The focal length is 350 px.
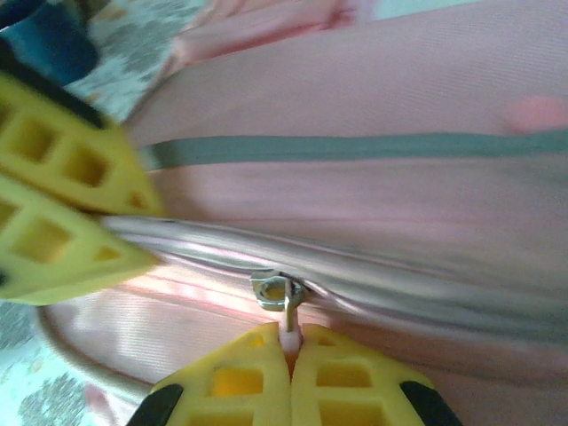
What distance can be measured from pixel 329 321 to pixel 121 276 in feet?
0.194

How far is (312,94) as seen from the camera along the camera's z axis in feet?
0.438

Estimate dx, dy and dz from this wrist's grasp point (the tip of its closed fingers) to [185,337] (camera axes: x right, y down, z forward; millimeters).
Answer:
(-32, 3, 12)

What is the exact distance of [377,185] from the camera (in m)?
0.102

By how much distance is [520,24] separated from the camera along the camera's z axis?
0.399ft

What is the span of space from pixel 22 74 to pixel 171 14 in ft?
1.530

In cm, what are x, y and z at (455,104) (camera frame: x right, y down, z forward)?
(5.5, -3.6, 11.3)

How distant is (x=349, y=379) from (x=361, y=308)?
0.061 ft

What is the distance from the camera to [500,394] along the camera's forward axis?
7.8 cm

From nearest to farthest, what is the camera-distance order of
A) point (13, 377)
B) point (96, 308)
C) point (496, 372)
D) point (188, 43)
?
point (496, 372) < point (96, 308) < point (188, 43) < point (13, 377)

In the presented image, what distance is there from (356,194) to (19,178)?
86 mm

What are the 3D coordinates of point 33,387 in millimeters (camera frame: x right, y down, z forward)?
(-181, 125, 245)

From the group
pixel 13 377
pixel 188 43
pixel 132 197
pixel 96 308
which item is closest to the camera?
pixel 132 197

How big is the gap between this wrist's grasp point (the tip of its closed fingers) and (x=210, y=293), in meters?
0.029

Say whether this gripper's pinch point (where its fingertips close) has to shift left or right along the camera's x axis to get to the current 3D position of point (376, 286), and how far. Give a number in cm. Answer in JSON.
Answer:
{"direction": "right", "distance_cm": 2.1}

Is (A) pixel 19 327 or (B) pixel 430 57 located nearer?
(B) pixel 430 57

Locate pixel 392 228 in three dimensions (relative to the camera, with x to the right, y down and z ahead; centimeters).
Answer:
(2.9, 0.4, 9.4)

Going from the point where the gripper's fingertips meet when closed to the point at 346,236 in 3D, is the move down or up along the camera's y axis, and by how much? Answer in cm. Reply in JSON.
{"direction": "up", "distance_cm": 2.9}

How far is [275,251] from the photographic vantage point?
0.087m

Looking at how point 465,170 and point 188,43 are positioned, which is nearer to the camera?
point 465,170

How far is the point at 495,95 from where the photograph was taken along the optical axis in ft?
0.362

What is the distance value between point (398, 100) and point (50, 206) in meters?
0.109

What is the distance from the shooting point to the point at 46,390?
9.48 inches

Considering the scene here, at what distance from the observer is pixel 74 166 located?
3.57 inches

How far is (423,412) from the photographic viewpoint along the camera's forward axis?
0.181ft

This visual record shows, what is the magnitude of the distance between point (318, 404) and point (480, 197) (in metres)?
0.069

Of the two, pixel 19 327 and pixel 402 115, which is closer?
pixel 402 115
